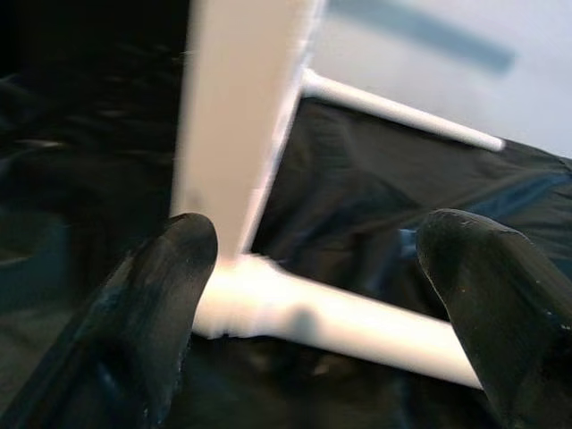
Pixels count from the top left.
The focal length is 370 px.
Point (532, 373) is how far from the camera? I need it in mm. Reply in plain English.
The distance from the camera to point (532, 373) is 63 millimeters.
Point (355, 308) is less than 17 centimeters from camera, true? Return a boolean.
False
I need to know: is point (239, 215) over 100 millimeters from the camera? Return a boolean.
True
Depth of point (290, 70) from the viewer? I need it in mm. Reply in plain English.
Along the camera's viewing axis, point (290, 70) is 144 millimeters out.
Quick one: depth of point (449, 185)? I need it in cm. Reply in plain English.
In this image, the depth of point (449, 185) is roughly 49.3 centimeters.
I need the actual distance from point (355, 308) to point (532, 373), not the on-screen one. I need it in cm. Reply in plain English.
The segment joining point (355, 308) and point (532, 373) has a length of 16.7 centimeters.
